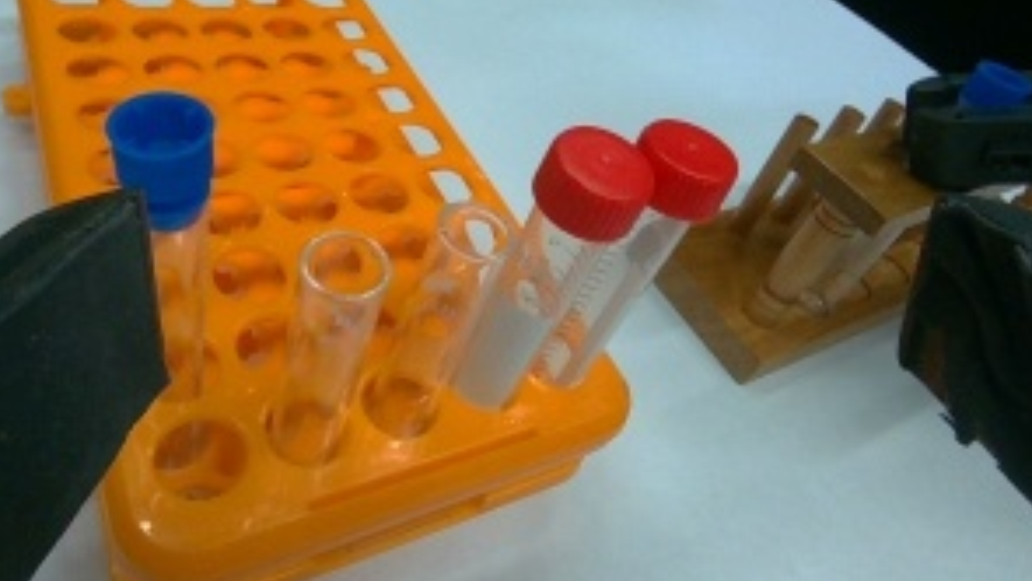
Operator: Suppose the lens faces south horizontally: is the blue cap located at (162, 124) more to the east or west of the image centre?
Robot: East.
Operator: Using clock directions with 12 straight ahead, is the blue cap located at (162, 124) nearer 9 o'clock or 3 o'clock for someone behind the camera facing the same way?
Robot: 9 o'clock.
